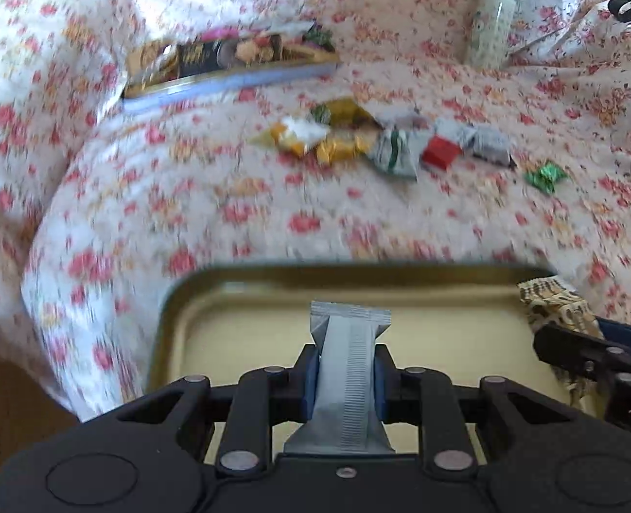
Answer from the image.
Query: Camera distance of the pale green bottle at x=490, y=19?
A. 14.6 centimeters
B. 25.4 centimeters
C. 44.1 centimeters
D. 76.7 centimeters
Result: C
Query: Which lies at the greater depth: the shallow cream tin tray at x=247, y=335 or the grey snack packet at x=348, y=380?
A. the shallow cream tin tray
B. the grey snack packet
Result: A
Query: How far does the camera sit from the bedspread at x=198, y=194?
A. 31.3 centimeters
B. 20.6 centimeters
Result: A
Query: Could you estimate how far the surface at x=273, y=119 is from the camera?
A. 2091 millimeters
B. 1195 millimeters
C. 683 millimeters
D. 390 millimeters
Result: D
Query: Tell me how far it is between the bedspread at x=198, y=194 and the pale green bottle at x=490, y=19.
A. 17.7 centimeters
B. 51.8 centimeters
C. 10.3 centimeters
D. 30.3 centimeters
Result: B
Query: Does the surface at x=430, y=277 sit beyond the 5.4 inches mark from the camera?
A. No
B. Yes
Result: B
